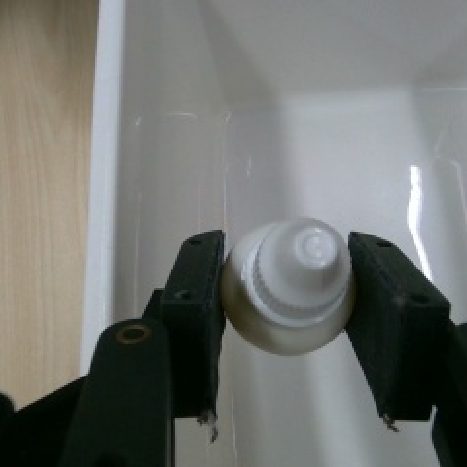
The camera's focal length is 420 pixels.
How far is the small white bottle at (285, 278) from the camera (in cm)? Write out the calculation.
Real size ≈ 2.7 cm
Edges: (276, 224), (297, 352)
Size in the image = sqrt((297 - 276)^2 + (352 - 224)^2) = 130 px
Depth = focal length * real size / size in the image = 420 * 2.7 / 130 = 8.7 cm
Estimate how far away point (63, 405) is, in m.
0.064
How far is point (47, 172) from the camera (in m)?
0.254
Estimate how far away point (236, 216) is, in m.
0.231
